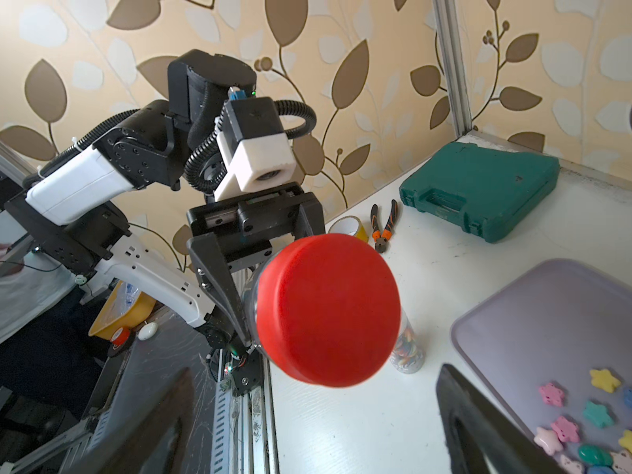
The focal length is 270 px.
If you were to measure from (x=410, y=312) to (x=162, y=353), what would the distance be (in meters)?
0.685

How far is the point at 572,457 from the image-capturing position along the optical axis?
28.7cm

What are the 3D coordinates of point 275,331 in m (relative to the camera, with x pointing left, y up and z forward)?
(0.016, -0.034, 0.104)

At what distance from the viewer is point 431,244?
55.9 cm

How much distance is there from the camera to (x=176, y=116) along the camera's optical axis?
26.1 centimetres

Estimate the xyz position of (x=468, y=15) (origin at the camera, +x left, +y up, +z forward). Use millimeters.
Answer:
(-342, 465, 599)

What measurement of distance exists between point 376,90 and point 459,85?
21.8cm

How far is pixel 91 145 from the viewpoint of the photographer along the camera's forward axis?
270 millimetres

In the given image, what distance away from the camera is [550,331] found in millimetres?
366

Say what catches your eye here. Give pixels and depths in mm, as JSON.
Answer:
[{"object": "green case", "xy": [477, 189], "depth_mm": 526}, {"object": "red lid", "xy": [327, 309], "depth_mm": 110}, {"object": "lavender tray", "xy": [563, 320], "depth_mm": 368}]

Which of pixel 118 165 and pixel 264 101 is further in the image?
pixel 118 165

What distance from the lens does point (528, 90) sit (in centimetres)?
54.5

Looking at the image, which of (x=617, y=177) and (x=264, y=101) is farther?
(x=617, y=177)

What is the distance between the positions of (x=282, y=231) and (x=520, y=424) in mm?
351

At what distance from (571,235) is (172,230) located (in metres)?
0.897

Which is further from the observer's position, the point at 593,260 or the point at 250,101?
the point at 593,260

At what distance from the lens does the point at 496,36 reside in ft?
1.828

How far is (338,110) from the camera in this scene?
2.293 ft
